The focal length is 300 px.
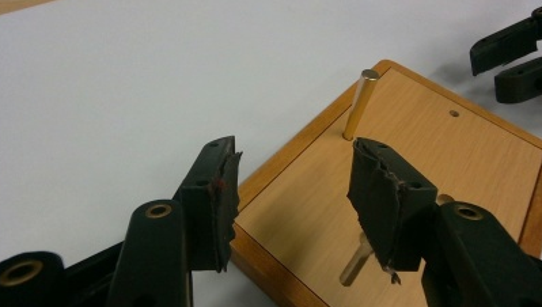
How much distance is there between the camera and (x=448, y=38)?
286 millimetres

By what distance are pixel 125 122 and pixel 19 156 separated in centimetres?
5.6

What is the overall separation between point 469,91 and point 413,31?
3.41 inches

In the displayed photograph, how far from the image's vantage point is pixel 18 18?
228 mm

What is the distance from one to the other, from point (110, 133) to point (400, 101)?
180mm

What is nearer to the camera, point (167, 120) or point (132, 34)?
point (167, 120)

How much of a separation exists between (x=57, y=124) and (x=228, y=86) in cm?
10.9

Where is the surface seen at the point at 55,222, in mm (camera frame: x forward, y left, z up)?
(138, 104, -33)

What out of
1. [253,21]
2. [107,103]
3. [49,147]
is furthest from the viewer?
[253,21]

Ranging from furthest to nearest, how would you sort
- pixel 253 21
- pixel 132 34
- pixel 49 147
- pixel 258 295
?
pixel 253 21
pixel 132 34
pixel 49 147
pixel 258 295

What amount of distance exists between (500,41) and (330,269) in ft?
0.645

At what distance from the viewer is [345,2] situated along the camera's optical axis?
307mm

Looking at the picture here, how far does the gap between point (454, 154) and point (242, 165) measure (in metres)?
0.120

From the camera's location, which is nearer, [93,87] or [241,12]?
[93,87]

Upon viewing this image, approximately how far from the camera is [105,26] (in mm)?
235

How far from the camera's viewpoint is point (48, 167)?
0.155 metres

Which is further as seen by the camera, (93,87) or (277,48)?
(277,48)

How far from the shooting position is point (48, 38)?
0.217 m

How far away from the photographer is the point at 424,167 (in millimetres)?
159

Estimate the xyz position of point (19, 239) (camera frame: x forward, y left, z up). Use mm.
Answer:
(132, 115, -39)

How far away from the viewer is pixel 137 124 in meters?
0.180

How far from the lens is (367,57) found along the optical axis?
25.1 cm

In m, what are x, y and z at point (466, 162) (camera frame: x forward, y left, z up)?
(0.164, -0.108, -0.005)
